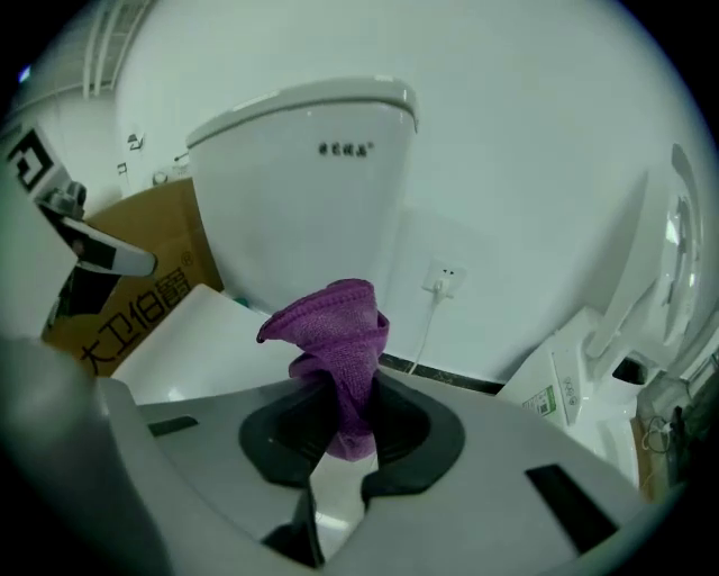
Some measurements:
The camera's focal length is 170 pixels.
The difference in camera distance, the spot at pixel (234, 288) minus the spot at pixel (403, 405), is twenty-five centimetres.
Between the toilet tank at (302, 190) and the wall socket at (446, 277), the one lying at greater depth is the wall socket.
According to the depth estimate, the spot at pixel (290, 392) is seven centimetres from the camera.
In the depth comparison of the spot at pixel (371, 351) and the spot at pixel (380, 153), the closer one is the spot at pixel (371, 351).
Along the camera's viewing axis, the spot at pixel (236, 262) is twenty-six centimetres out.
